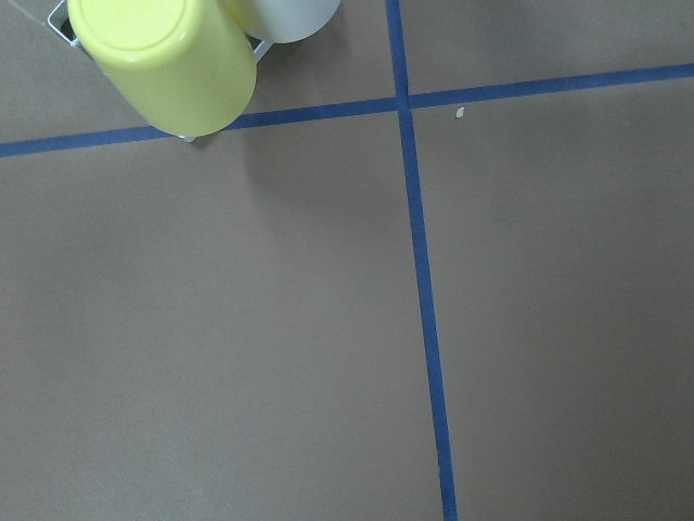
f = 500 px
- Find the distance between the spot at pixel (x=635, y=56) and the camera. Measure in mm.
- approximately 359 mm
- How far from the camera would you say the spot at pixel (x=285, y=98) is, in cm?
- approximately 36.5 cm
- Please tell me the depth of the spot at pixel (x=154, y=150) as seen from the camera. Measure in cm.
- approximately 36.7 cm
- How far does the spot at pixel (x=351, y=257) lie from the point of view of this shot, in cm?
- approximately 36.4 cm
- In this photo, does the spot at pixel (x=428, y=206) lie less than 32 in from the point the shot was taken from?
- yep
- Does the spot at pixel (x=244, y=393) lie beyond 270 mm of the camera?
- yep
